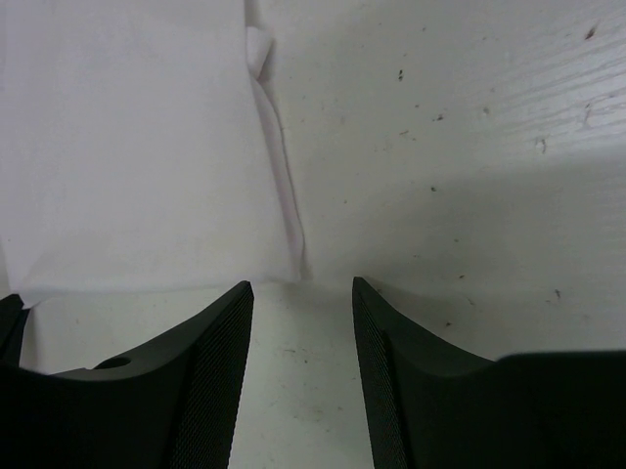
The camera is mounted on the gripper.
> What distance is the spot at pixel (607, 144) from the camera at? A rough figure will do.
Depth: 10 cm.
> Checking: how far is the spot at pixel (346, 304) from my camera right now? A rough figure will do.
About 16 cm.
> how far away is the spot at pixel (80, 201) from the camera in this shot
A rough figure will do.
The camera is 27 cm from the spot at pixel (80, 201).
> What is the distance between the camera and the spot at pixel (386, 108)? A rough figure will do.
It's about 13 cm away.
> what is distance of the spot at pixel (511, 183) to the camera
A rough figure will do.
The spot at pixel (511, 183) sits about 12 cm away.
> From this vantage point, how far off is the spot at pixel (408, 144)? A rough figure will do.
The camera is 13 cm from the spot at pixel (408, 144).
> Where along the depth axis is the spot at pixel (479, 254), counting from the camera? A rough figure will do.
Somewhere near 12 cm.
